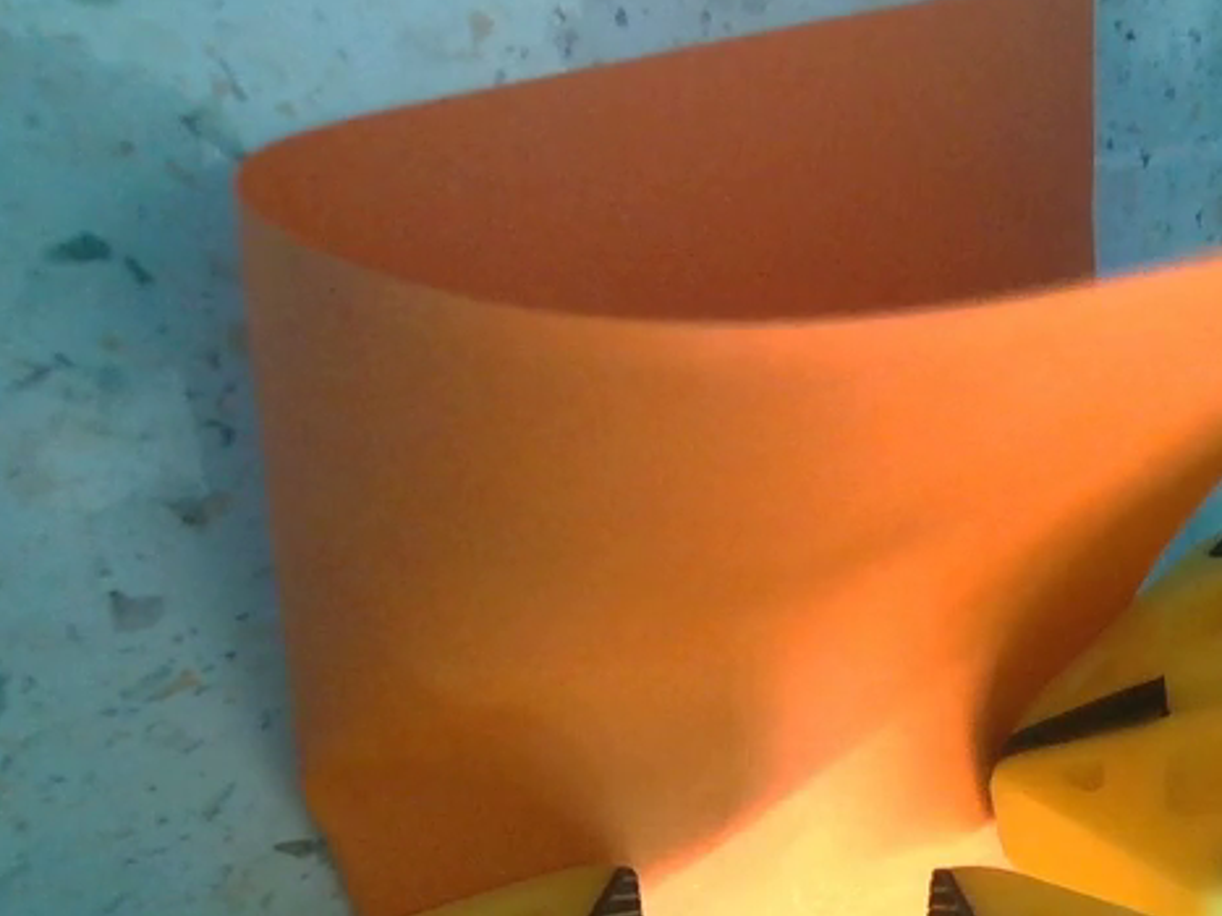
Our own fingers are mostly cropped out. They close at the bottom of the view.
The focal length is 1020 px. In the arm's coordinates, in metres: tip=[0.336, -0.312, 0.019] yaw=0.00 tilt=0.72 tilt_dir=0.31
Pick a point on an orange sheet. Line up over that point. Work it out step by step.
Orange sheet: pixel (723, 433)
Going straight down, the gripper lands at: (722, 868)
Gap right in the image: about -0.002 m
Gap up in the image: about 0.044 m
Image right, in the arm's axes = (cos(yaw), sin(yaw)) = (cos(0.00), sin(0.00)) = (1.000, 0.000)
Image up, in the arm's axes = (-sin(yaw), cos(yaw)) = (0.000, 1.000)
Move = gap right * image right + gap up * image up = -0.002 * (1.000, 0.000) + 0.044 * (0.000, 1.000) = (-0.002, 0.044) m
Target = tip + move = (0.336, -0.312) + (-0.002, 0.044) = (0.334, -0.268) m
Distance to move = sqrt((-0.002)^2 + 0.044^2) = 0.044 m
Lined up already (within 0.02 m)? 0.044 >= 0.02, so no
